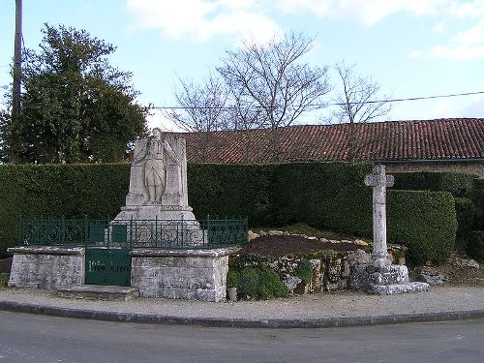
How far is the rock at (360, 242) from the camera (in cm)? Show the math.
Endpoints: (353, 241), (368, 244)
Actual span ≈ 38.3 cm
Span in the image = √((368 - 353)² + (244 - 241)²) = 15 px
Focal length ≈ 550 px
Depth = focal length · actual span / span in the image = 550 · 38.3 / 15 = 1404.3 cm
